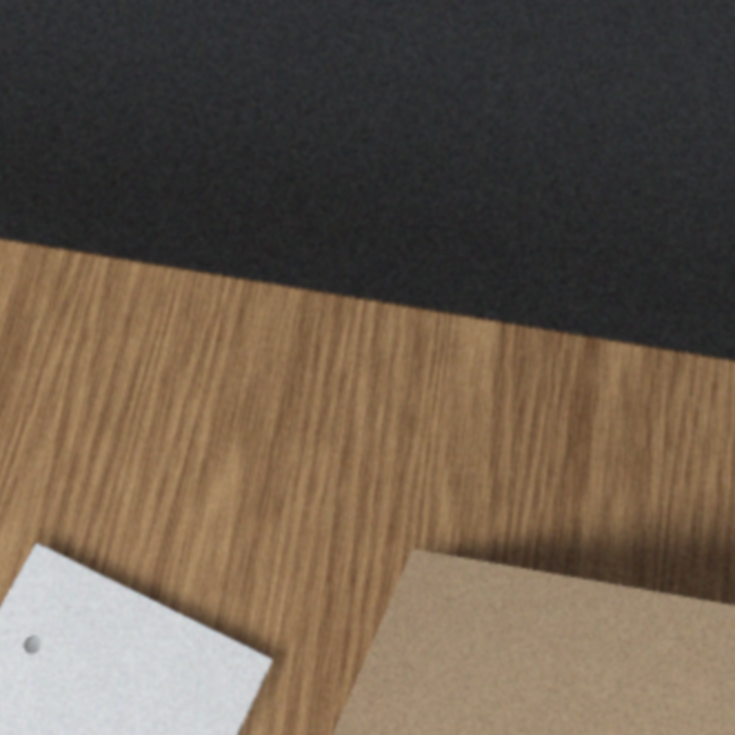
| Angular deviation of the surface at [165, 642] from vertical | 90° |
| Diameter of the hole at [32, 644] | 0.007 meters |
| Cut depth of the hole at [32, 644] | 0.004 meters |
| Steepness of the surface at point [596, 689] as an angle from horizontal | 43° |
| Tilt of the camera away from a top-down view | 23° |
